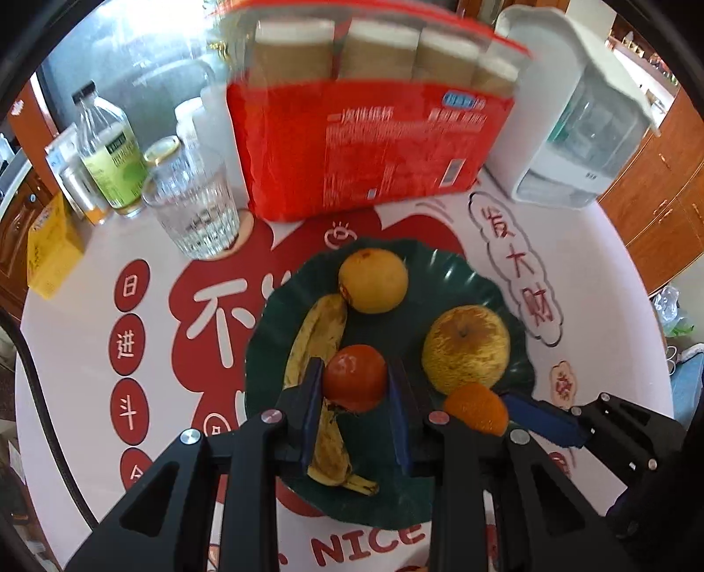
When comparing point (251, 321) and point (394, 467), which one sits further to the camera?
point (251, 321)

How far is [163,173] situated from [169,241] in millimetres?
81

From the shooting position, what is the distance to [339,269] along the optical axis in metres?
0.22

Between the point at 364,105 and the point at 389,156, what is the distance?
2.43 inches

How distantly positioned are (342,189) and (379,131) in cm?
6.8

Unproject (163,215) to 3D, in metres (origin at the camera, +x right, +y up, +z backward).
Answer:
(-0.154, 0.068, -0.177)

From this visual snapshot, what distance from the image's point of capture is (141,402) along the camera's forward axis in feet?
0.57

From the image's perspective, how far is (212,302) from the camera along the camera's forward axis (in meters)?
0.22

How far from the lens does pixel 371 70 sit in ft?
0.46

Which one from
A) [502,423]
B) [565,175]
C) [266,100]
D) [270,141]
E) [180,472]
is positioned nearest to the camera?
[180,472]

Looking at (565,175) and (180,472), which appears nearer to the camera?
(180,472)

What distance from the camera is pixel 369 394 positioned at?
105mm

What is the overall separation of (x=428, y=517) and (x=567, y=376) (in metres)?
0.21

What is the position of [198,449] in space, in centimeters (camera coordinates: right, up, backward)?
(-4.2, -4.2, -5.8)

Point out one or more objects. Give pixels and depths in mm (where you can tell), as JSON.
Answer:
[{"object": "yellow box", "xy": [51, 251]}, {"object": "yellow citrus", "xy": [373, 280], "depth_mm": 189}, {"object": "spotted banana", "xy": [317, 334], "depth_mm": 182}, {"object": "green-labelled bottle", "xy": [112, 163]}, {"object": "glass tumbler", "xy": [198, 215]}, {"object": "dark green plate", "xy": [484, 281], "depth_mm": 224}]

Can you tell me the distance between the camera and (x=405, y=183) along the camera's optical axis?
25.4cm

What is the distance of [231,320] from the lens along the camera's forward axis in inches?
8.47

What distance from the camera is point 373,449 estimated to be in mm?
176
